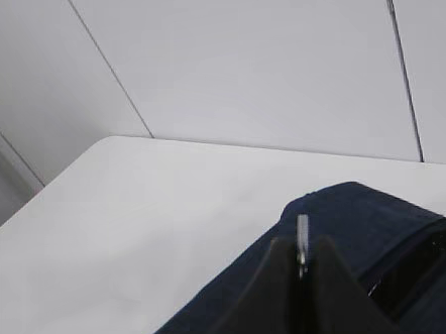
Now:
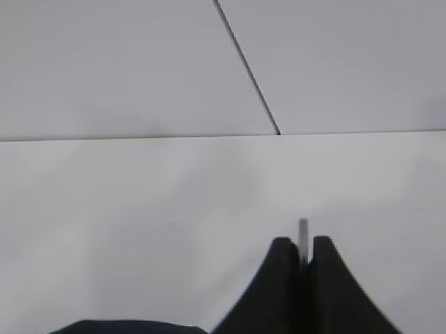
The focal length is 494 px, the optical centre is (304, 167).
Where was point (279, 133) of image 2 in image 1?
[422, 161]
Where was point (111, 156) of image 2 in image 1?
[271, 164]
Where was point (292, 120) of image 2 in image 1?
[438, 149]
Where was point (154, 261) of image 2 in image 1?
hidden
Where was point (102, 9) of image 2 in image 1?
[302, 42]
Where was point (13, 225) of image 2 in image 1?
[187, 208]
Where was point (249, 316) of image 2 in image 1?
on the gripper
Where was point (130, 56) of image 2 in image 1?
[312, 81]
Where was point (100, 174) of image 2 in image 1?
[261, 176]
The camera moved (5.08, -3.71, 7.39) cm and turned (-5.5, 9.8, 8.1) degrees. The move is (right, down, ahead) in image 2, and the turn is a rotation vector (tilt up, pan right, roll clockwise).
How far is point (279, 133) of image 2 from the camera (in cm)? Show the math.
Match in image 1: (422, 161)
Lens distortion: small
With the camera's turn undone = (422, 161) rotated by (5.5, -9.8, -8.1) degrees = (331, 104)
Parallax in x = 331 - 279 = 52 px
Pixels from centre = 331 - 304 = 27 px
Depth = (focal length × move right - pixels from centre × move ahead) / parallax = (494 × 5.08 - 27 × 7.39) / 52 = (2509.52 - 199.53) / 52 = 2309.99 / 52 = 44.4 cm
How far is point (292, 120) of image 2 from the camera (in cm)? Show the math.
Match in image 1: (438, 149)
Lens distortion: small
With the camera's turn undone = (438, 149) rotated by (5.5, -9.8, -8.1) degrees = (344, 90)
Parallax in x = 344 - 292 = 52 px
Pixels from centre = 344 - 304 = 40 px
Depth = (focal length × move right - pixels from centre × move ahead) / parallax = (494 × 5.08 - 40 × 7.39) / 52 = (2509.52 - 295.6) / 52 = 2213.92 / 52 = 42.6 cm
